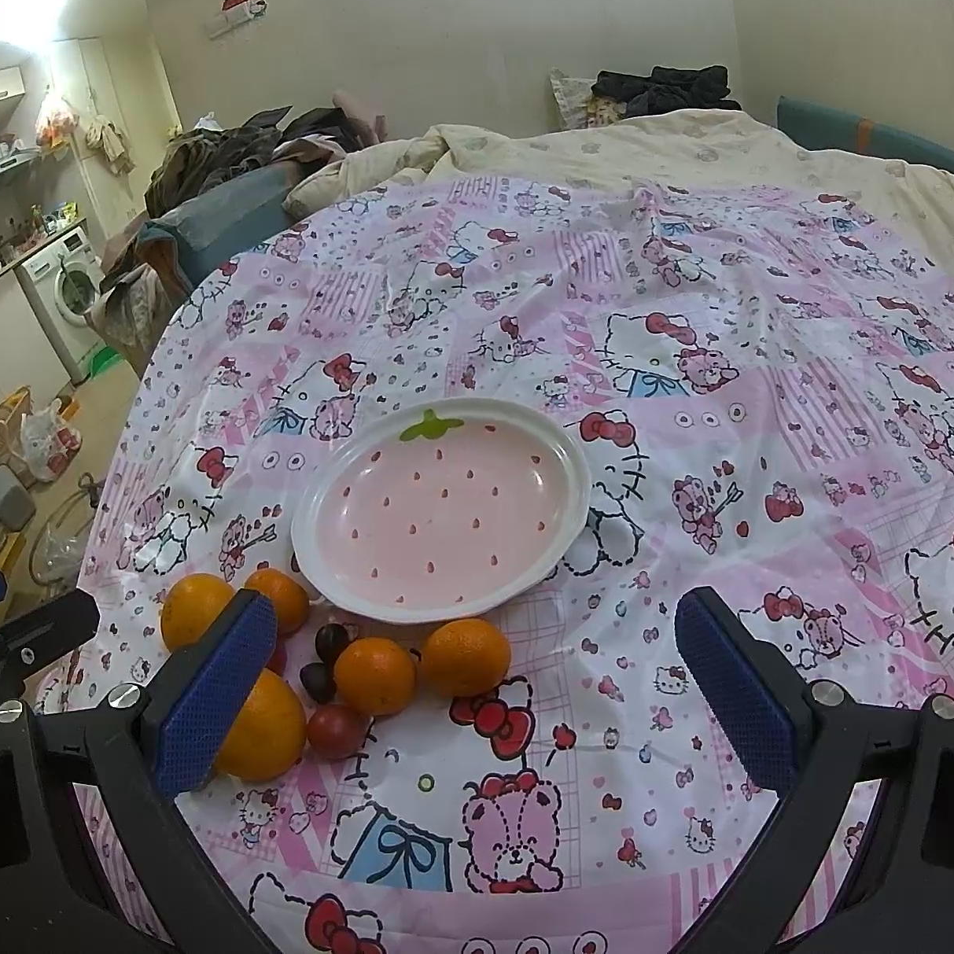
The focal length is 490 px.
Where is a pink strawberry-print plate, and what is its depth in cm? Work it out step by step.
Position in the image: (449, 508)
Edges: (295, 545), (588, 476)
Size in pixels = sqrt((588 - 295)**2 + (545 - 476)**2) = 301 px
Real size ~ 19.5 cm
Depth = focal length * real size / size in pixels = 490 * 19.5 / 301 = 31.7 cm
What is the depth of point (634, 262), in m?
0.51
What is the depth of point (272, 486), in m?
0.35
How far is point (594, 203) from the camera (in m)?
0.73
